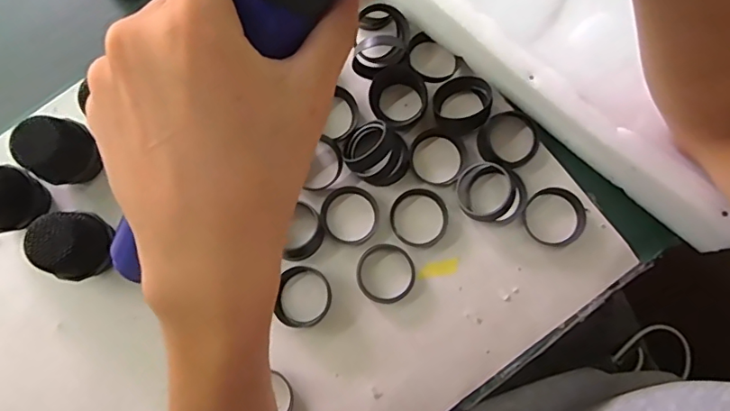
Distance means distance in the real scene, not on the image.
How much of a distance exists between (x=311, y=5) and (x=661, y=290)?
571 millimetres

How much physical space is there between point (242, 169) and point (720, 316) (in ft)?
1.939

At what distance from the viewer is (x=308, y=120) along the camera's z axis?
0.182 metres

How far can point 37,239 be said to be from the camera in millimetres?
333

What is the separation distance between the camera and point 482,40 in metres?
0.354

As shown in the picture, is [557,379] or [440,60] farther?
[557,379]

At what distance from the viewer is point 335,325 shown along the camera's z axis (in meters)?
0.373

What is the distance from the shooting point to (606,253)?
1.239 feet

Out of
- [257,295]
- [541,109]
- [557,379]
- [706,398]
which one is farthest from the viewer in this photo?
[557,379]

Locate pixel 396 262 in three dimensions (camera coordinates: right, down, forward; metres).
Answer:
(0.023, 0.043, 0.377)

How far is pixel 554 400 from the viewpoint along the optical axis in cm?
46.8

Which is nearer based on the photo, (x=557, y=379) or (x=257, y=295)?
(x=257, y=295)

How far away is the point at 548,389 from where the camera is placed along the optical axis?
1.558ft

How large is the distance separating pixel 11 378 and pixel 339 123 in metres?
0.310

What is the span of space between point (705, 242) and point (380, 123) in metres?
0.247

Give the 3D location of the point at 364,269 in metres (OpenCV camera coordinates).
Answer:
(0.000, 0.048, 0.378)

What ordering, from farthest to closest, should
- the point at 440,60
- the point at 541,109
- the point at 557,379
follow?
the point at 557,379 > the point at 440,60 > the point at 541,109

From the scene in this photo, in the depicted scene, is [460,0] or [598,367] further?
[598,367]

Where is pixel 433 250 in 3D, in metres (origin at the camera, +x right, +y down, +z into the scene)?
(0.052, 0.034, 0.382)

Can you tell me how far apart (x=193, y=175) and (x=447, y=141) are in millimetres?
267

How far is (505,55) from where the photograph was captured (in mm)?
354

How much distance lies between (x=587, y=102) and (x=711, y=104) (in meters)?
0.077

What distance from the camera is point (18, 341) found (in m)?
0.373
